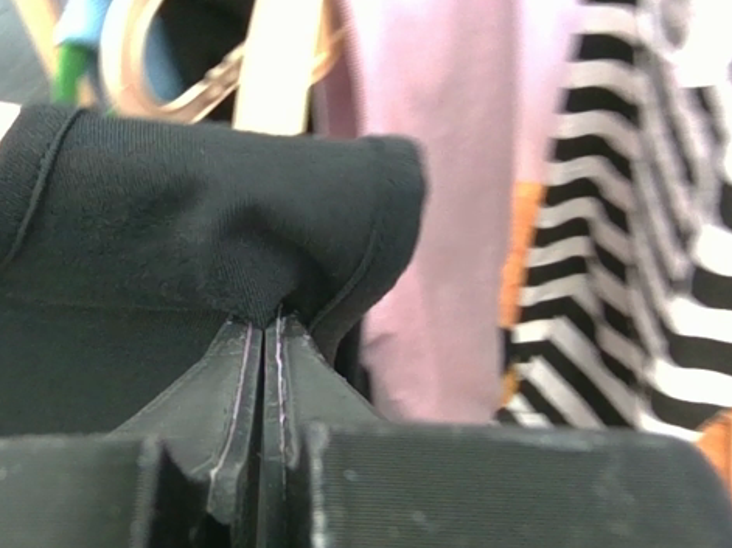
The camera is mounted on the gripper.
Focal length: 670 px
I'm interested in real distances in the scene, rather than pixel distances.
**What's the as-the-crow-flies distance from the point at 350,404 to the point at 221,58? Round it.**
27 centimeters

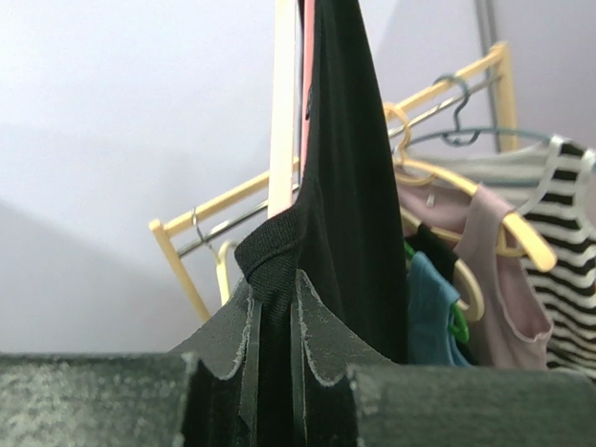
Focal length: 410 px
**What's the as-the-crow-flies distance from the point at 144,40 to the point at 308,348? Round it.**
72 centimeters

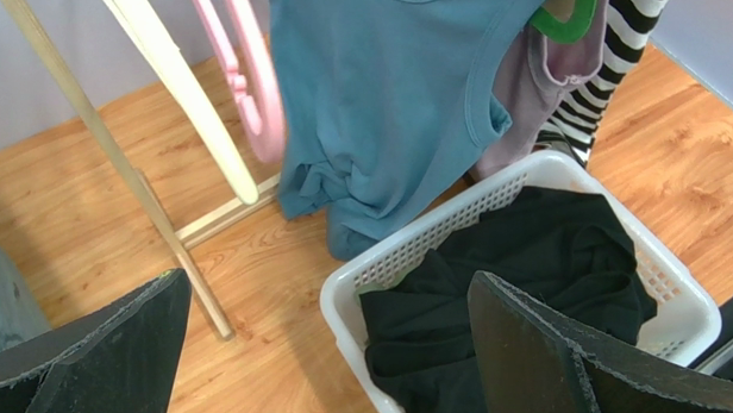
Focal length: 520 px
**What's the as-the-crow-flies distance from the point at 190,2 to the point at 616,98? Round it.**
65 centimeters

